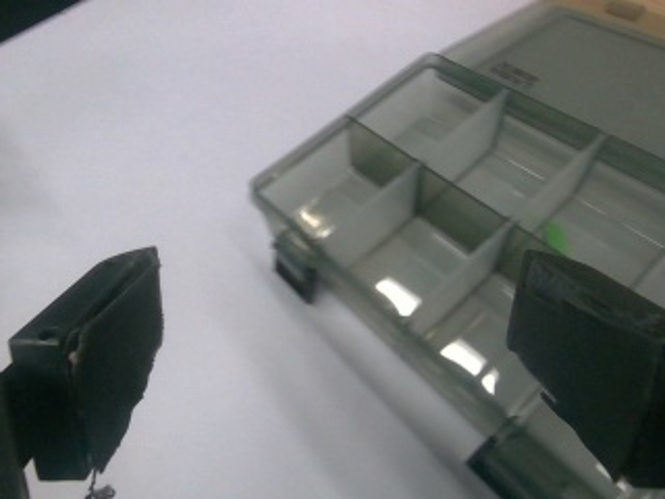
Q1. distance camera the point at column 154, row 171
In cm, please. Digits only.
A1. 28.0

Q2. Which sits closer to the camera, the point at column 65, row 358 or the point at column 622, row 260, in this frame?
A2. point at column 65, row 358

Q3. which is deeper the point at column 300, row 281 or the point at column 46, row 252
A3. point at column 46, row 252

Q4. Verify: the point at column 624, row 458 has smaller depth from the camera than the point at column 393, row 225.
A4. Yes

